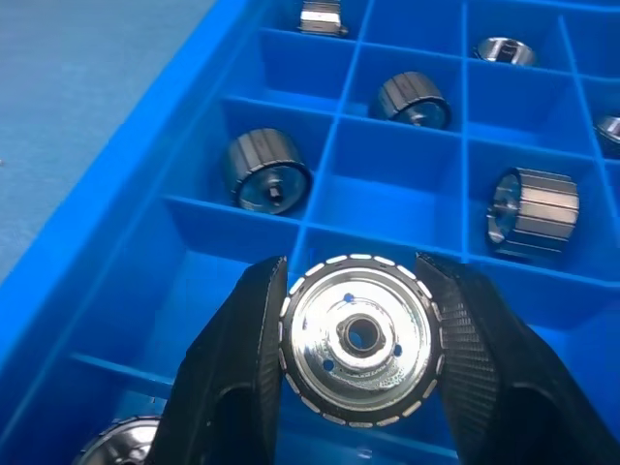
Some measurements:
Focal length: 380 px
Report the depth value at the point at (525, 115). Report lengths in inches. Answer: 7.6 inches
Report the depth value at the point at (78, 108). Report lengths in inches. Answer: 9.3 inches
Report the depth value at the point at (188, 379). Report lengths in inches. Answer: 2.5 inches
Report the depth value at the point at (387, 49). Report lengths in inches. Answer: 7.1 inches
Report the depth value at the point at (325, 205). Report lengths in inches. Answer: 6.7 inches
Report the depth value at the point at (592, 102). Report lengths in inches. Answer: 7.1 inches
